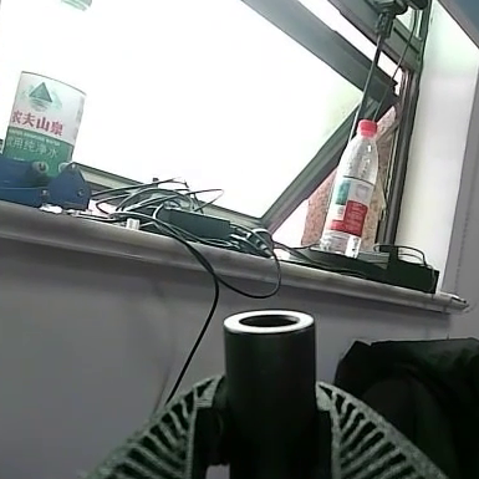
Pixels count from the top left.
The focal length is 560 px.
the bottle breadth ... 7 cm.
object length the bottle ... 24 cm.
